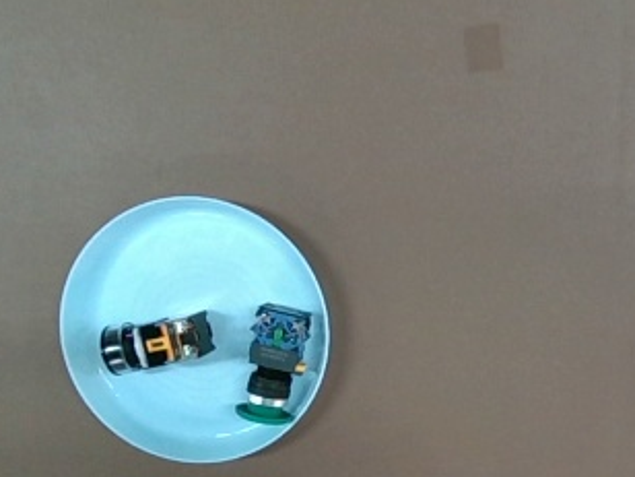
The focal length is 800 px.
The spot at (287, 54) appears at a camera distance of 0.560 metres.
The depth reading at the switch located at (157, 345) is 0.547 metres.
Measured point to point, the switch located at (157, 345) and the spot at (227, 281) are 0.064 metres apart.
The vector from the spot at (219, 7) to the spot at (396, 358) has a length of 0.264 metres.
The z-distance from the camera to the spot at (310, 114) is 0.560 metres.
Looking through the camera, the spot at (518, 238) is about 0.539 metres away.
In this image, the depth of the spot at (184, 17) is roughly 0.572 metres.
